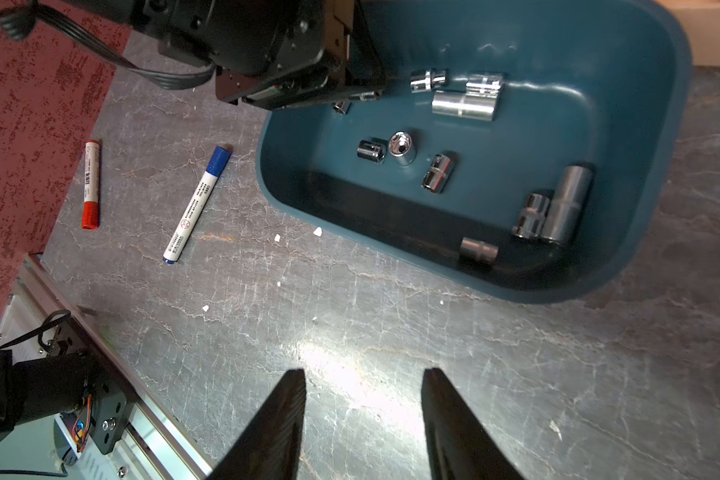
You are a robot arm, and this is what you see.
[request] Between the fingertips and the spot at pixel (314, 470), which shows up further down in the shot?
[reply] the spot at pixel (314, 470)
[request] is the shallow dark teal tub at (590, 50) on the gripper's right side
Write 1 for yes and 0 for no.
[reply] 1
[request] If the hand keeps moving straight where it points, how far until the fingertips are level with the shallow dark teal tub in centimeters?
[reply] 13.6
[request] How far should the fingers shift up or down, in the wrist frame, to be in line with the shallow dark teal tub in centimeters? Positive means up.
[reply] 10.3
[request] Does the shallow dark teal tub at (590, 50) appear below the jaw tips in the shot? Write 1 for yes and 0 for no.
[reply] 0
